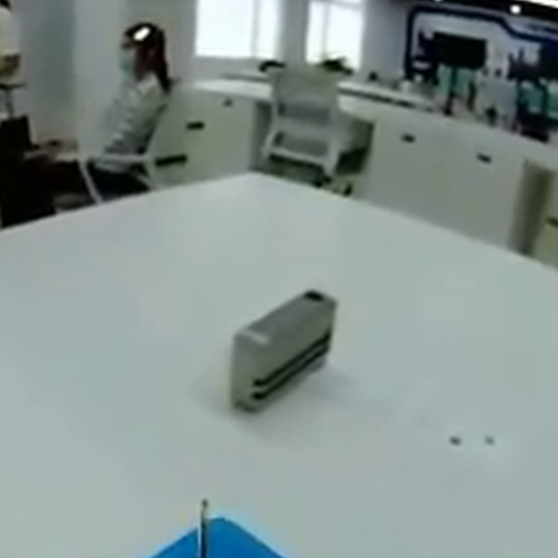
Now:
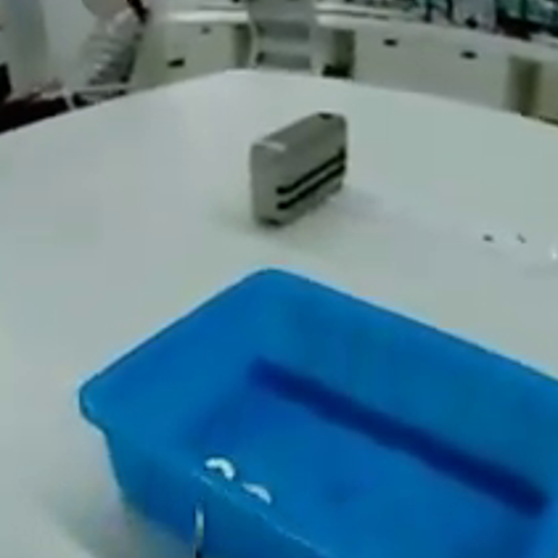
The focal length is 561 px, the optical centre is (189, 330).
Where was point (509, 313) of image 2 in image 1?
[453, 535]
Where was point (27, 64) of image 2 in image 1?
[51, 113]
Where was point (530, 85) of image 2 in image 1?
[541, 190]
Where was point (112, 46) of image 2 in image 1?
[133, 116]
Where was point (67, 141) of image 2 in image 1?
[68, 249]
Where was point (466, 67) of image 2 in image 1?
[480, 171]
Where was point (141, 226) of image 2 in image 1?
[122, 390]
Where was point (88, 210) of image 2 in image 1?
[74, 359]
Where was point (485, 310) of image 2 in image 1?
[430, 532]
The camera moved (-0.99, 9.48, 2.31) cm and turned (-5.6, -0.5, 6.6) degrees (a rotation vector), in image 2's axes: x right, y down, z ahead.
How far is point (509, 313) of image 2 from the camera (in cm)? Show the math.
In image 1: (453, 535)
Lens distortion: too large to triangulate
Depth by eye ~ 31.5 cm
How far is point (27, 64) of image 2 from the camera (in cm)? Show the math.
In image 1: (51, 113)
Lens distortion: too large to triangulate
Depth by eye ~ 435.0 cm
